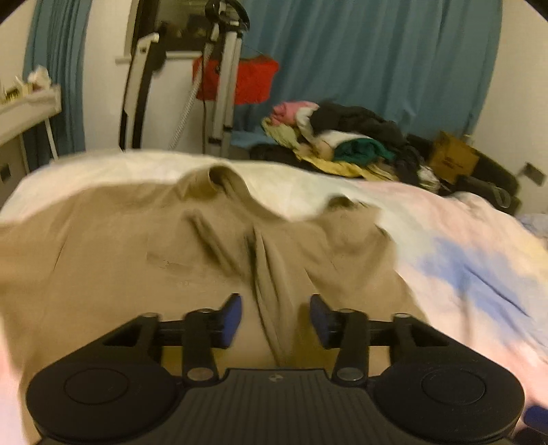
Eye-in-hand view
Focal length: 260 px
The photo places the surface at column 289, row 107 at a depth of 1.124m.
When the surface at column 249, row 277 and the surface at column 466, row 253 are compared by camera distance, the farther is the surface at column 466, row 253.
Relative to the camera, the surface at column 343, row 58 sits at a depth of 1.141m.
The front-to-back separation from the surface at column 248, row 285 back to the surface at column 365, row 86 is 1.069m.
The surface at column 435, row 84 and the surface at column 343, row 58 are 0.637m apart.
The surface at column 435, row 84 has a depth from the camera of 1.182m.
